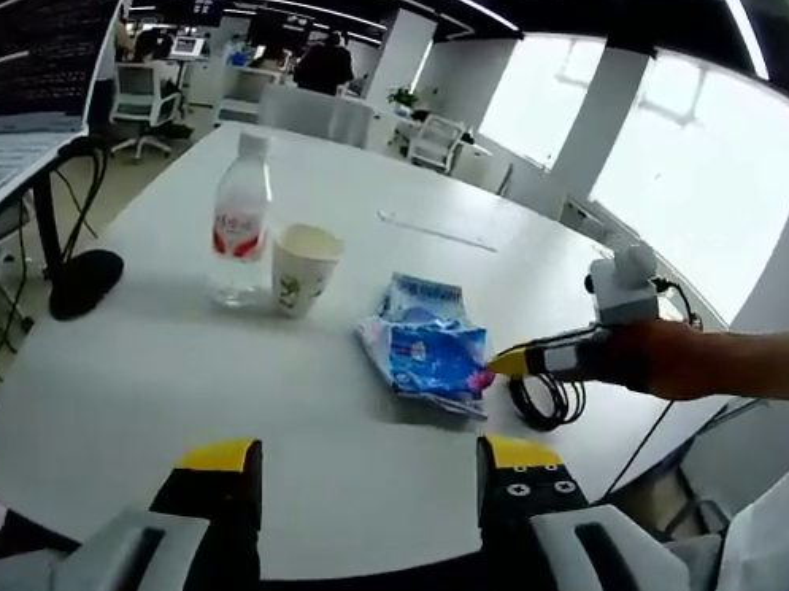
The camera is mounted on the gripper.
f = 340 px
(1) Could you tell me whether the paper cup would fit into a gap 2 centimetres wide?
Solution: Nope.
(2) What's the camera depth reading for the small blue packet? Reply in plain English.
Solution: 35.2 centimetres from the camera.
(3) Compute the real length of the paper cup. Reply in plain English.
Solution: It measures roughly 9.5 centimetres.
